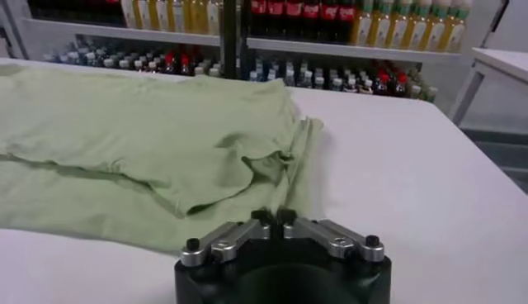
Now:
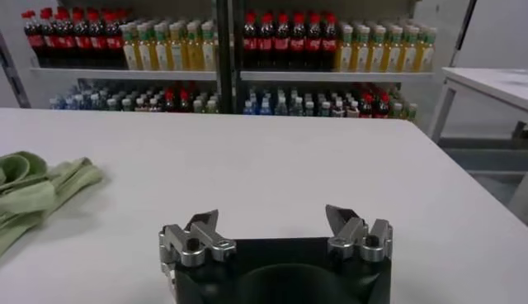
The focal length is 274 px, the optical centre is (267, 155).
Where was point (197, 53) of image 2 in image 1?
[201, 14]
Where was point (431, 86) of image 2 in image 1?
[456, 69]
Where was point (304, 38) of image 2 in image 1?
[320, 4]
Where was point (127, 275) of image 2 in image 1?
[35, 274]
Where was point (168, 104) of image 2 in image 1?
[168, 69]
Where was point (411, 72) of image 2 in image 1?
[435, 51]
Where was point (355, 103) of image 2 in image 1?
[370, 82]
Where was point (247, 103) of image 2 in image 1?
[253, 74]
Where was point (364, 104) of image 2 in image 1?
[378, 84]
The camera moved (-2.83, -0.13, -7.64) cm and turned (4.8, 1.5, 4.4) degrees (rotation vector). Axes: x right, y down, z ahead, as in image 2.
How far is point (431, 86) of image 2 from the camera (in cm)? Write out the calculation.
Same point in image 1: (456, 69)
Lens distortion: small
Corrected for the turn = (456, 69) rotated by (-4.8, -1.5, -4.4) degrees = (435, 82)
Shift in x = 435 - 431 = 4 px, too small to triangulate
Depth: about 140.5 cm
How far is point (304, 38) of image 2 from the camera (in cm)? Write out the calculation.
Same point in image 1: (320, 4)
Lens distortion: small
Corrected for the turn = (320, 4) rotated by (-4.8, -1.5, -4.4) degrees = (300, 30)
Shift in y = 30 - 38 = -8 px, too small to triangulate
Depth: about 122.6 cm
